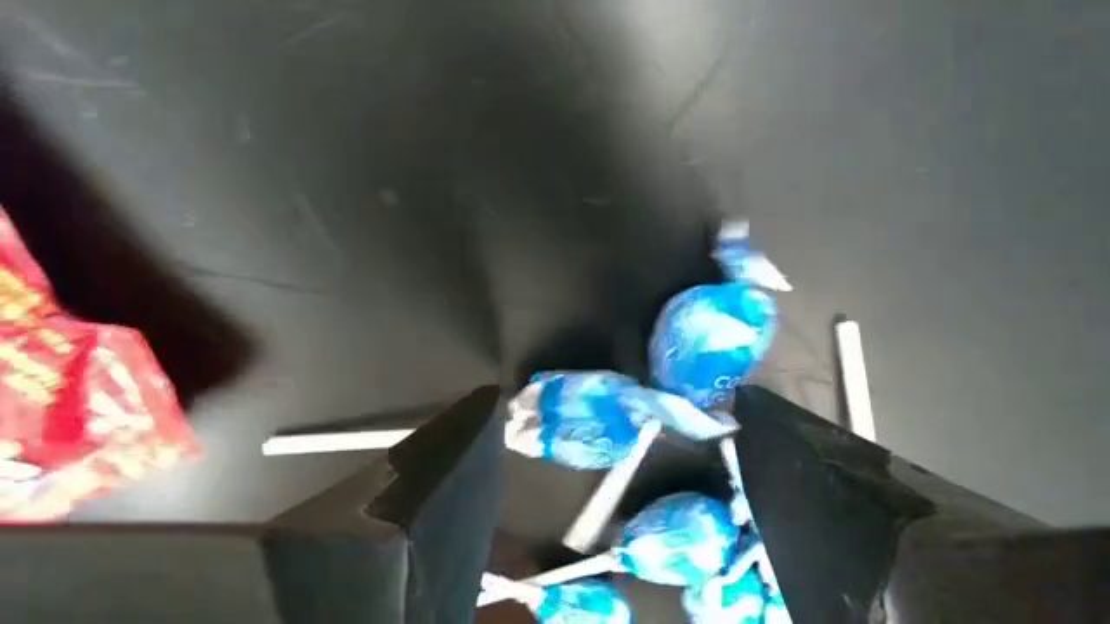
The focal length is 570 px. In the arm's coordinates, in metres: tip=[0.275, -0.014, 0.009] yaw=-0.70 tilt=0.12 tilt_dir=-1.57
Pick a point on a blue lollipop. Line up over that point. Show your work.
Blue lollipop: pixel (590, 416)
Spot straight below the gripper: (618, 411)
Error right in the image: about -0.006 m
Error up in the image: about 0.003 m
Image right, in the arm's axes = (cos(yaw), sin(yaw)) = (cos(-0.70), sin(-0.70)) = (0.765, -0.644)
Image up, in the arm's axes = (-sin(yaw), cos(yaw)) = (0.644, 0.765)
Move = error right * image right + error up * image up = -0.006 * (0.765, -0.644) + 0.003 * (0.644, 0.765) = (-0.003, 0.006) m
Target = tip + move = (0.275, -0.014) + (-0.003, 0.006) = (0.272, -0.008) m
Distance to move = sqrt((-0.003)^2 + 0.006^2) = 0.007 m
Lined up before moving (within 0.02 m)? 0.007 < 0.02, so yes
